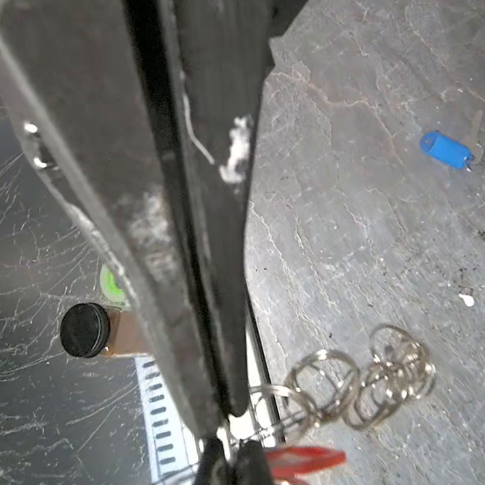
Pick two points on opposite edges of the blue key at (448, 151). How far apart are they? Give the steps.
Real size ≈ 5.1 cm
Edges: (422, 138), (472, 164)
Apparent size = √((472 − 422)² + (164 − 138)²) = 56 px
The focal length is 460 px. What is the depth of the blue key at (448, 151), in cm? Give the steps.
Distance from the camera = focal length × real size / apparent size = 460 × 5.1 / 56 = 41.9 cm
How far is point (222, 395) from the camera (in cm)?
8.8
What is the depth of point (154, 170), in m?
0.073
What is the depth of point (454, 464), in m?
0.380
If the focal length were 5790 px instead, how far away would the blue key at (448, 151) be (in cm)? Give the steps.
Distance from the camera = focal length × real size / apparent size = 5790 × 5.1 / 56 = 527.3 cm
